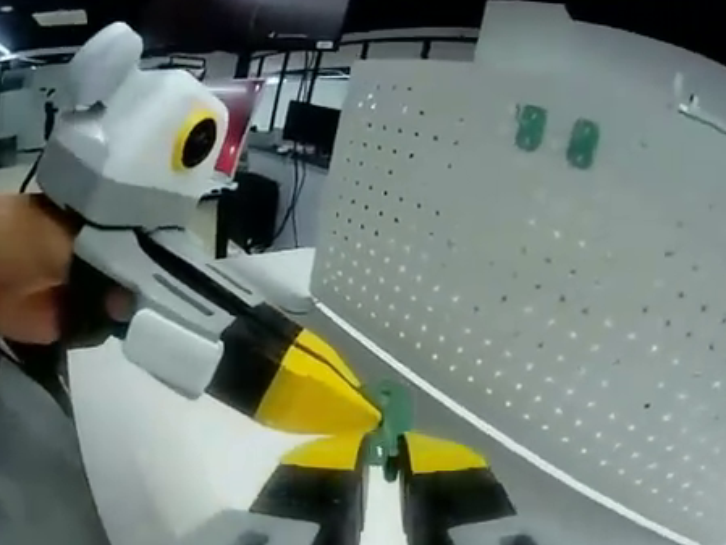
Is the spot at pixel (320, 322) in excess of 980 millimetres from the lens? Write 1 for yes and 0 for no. 0
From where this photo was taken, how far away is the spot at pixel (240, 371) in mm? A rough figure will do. Roughly 101 millimetres
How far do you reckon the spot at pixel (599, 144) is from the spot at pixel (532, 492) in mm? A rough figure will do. Roughly 335 millimetres
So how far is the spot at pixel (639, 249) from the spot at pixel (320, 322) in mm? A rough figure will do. Roughly 415 millimetres
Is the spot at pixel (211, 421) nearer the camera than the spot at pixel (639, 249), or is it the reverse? The spot at pixel (639, 249)
